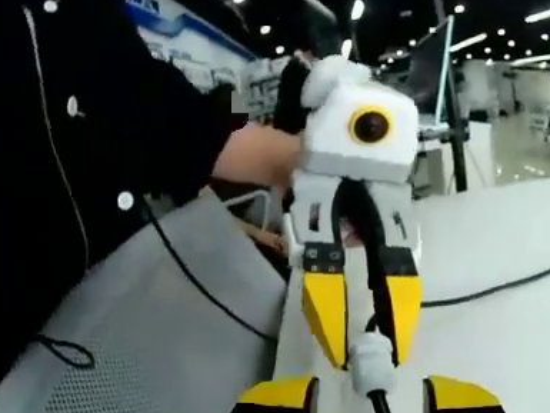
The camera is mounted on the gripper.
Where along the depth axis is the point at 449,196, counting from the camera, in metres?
approx. 0.548 m

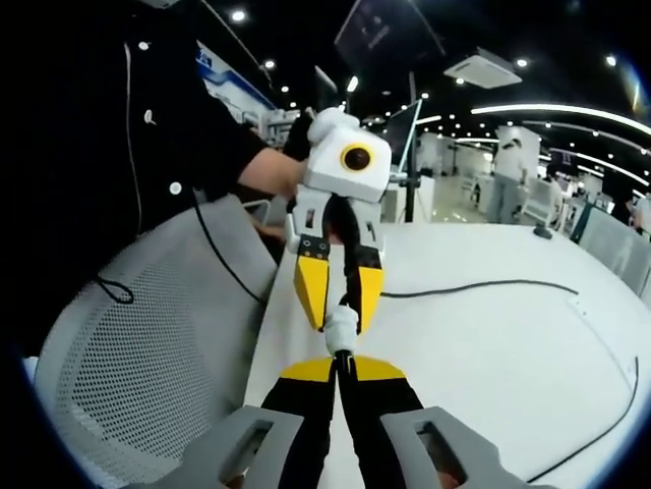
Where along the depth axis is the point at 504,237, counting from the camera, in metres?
approx. 0.534 m

